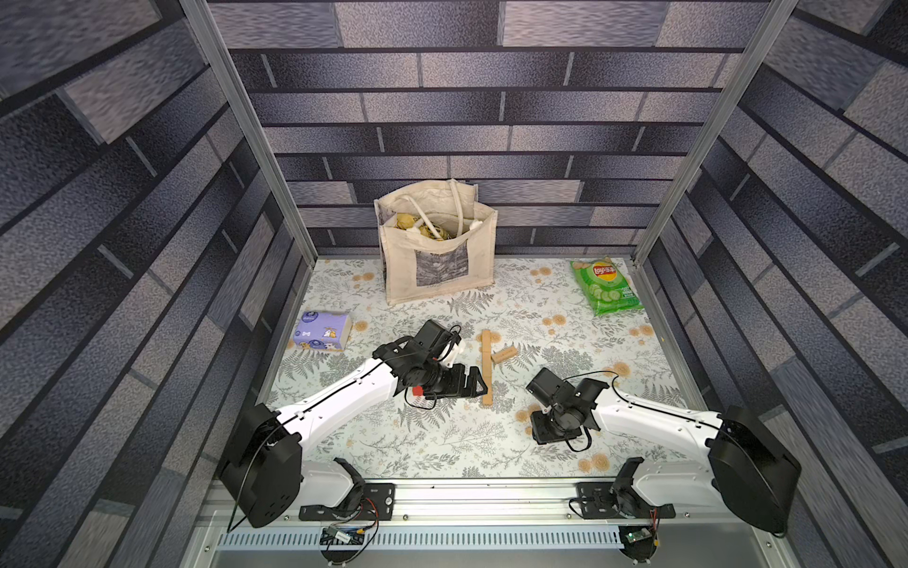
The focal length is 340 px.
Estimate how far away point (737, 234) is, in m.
0.83
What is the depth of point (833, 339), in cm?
61.8
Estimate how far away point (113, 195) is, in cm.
54.1
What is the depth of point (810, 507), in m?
0.66
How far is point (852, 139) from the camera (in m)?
0.58
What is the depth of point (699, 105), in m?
0.88
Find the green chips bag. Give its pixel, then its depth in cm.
(602, 282), 107.0 cm
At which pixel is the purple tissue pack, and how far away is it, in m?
(314, 330), 0.973 m
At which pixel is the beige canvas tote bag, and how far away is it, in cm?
(434, 235), 95.8 cm
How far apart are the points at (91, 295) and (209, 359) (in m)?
0.29
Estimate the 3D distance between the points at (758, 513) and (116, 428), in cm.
93.9
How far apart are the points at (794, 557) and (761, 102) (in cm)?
96.3
